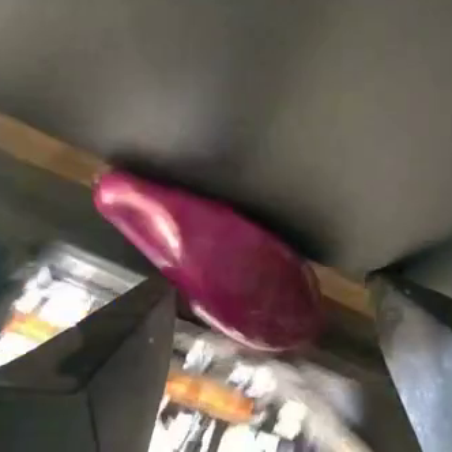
what depth is the long purple eggplant at
Measure in inches. Tell me briefly. 3.8 inches from the camera.
Figure out the length of the long purple eggplant. Measure in inches. Tell me briefly. 2.4 inches, roughly.
Hey, how wide's the long purple eggplant? Measure in inches. Tell me briefly. Roughly 0.8 inches.
